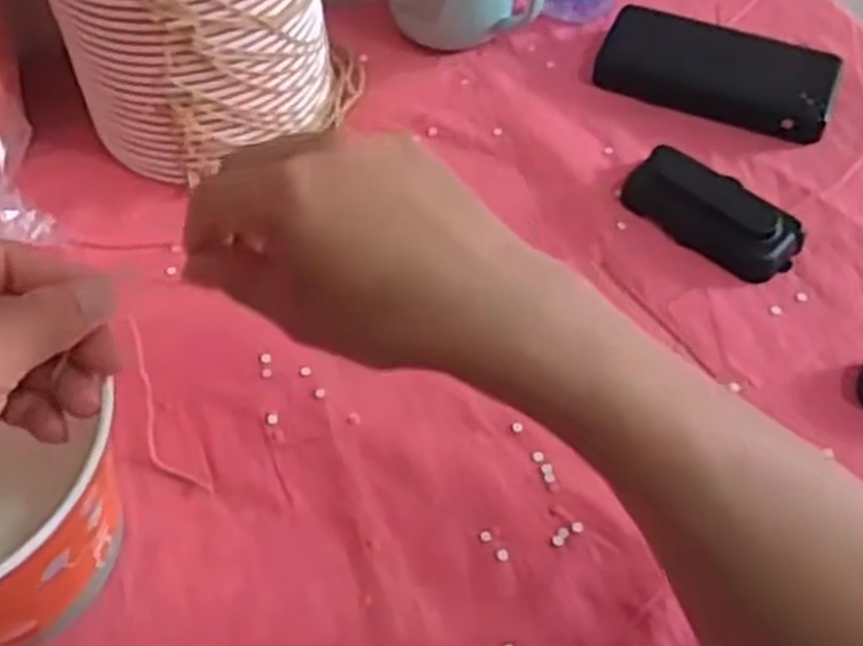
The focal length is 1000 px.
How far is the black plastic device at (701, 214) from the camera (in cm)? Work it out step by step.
Opposite edges: (630, 171), (792, 266)
Real span ≈ 11.5 cm
Span in the image = √((792 - 630)² + (266 - 171)²) = 188 px
Depth = focal length × real span / span in the image = 1000 × 11.5 / 188 = 61.2 cm
